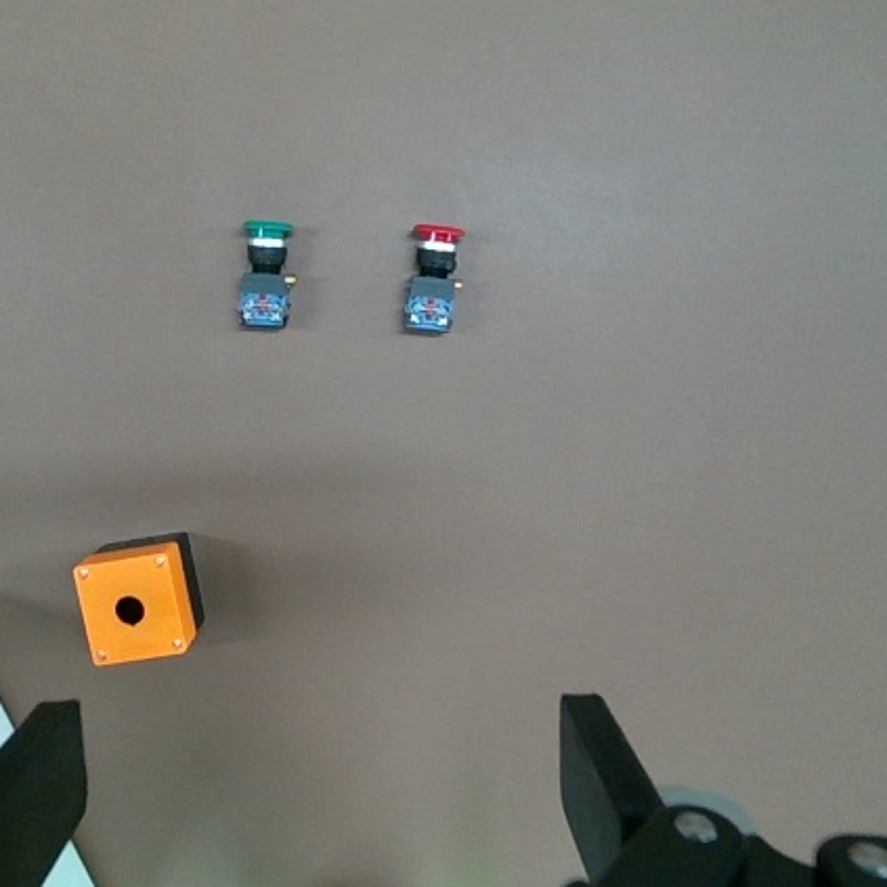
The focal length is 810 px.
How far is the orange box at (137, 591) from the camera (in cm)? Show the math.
Actual size ≈ 8.8 cm
Edges: (128, 542), (151, 657)
Apparent size = sqrt((151 - 128)^2 + (657 - 542)^2) = 117 px
Distance = focal length * actual size / apparent size = 810 * 8.8 / 117 = 60.9 cm
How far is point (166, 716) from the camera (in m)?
0.68
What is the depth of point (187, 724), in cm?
68.0
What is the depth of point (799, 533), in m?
0.64
